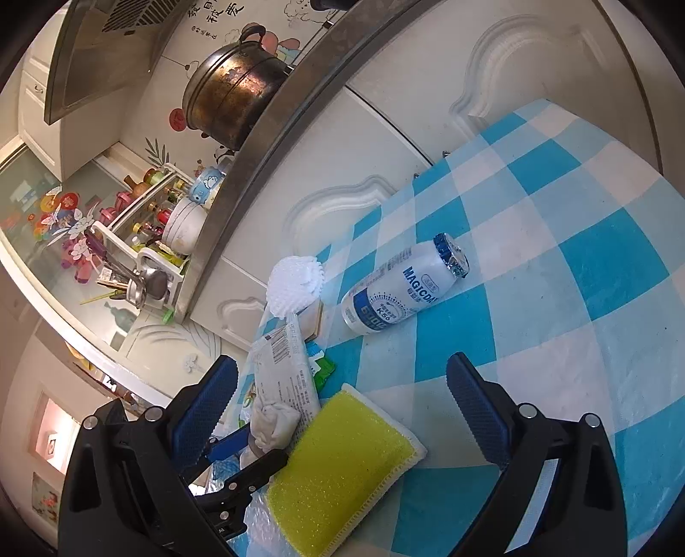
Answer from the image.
Query: Which is it in the photo: is the small white bottle up or down from the yellow sponge?
Result: up
Query: Can you confirm whether the small white bottle is narrower than 0.08 metres?
Result: Yes
